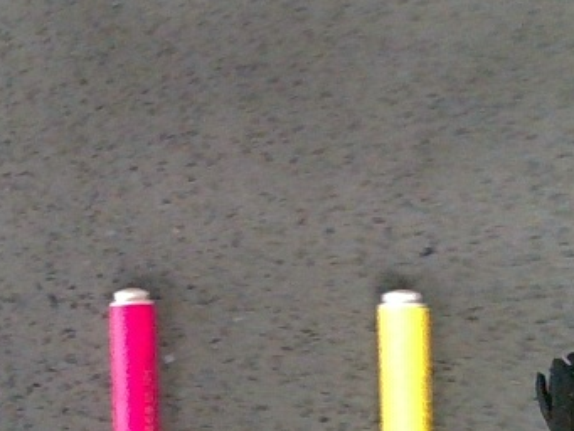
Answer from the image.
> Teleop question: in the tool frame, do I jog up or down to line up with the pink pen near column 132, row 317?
Down
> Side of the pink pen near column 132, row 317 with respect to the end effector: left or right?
Left!
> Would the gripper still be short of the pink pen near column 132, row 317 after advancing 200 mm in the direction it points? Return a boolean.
false
